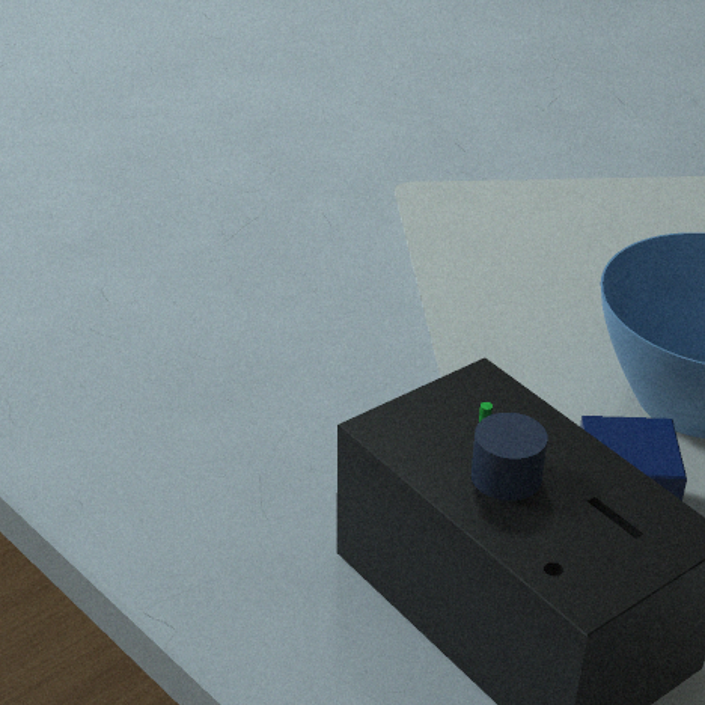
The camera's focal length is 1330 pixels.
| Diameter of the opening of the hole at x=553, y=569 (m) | 0.007 |
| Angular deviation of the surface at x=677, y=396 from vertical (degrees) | 23 |
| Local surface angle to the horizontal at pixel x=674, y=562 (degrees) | 0 |
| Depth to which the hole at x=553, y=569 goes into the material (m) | 0.004 |
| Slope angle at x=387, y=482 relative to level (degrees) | 90 |
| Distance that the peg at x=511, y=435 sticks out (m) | 0.019 |
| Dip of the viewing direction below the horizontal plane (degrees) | 36 |
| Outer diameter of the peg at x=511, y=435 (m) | 0.025 |
